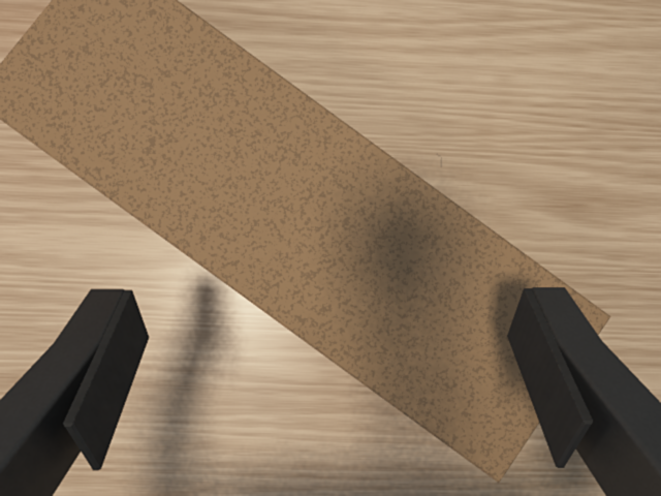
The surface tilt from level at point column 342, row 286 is 0°.
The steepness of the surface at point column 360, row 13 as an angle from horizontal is 0°.
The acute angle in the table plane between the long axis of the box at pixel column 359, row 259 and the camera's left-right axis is 36°.
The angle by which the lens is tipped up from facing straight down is 4°.
